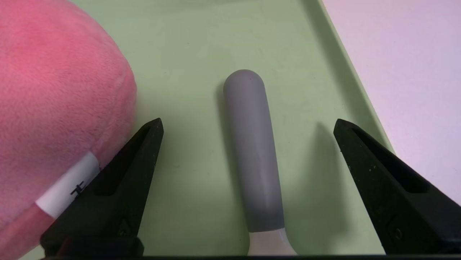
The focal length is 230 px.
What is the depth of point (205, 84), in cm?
15.0
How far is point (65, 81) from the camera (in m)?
0.073
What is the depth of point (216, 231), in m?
0.120
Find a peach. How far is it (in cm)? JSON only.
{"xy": [54, 90], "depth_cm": 7.0}
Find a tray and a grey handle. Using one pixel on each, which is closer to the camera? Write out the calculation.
Tray: at (187, 54), depth ≈ 15.8 cm
Grey handle: at (251, 152), depth ≈ 11.6 cm
Compare the depths: 11.6 < 15.8
Answer: grey handle
